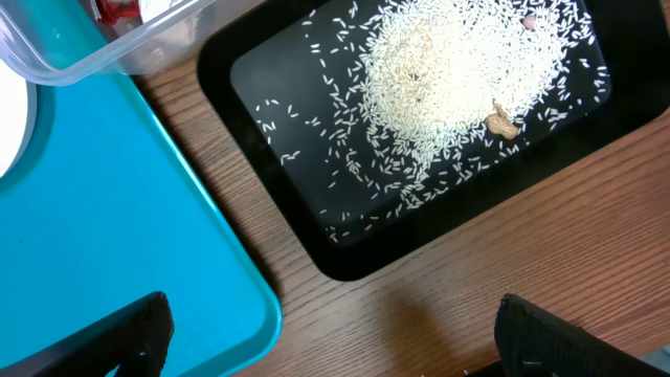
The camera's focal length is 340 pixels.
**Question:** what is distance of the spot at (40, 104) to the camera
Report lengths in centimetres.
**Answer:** 24.0 centimetres

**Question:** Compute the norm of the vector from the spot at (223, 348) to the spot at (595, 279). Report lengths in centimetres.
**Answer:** 33.3 centimetres

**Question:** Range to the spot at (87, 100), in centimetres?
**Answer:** 24.1 centimetres

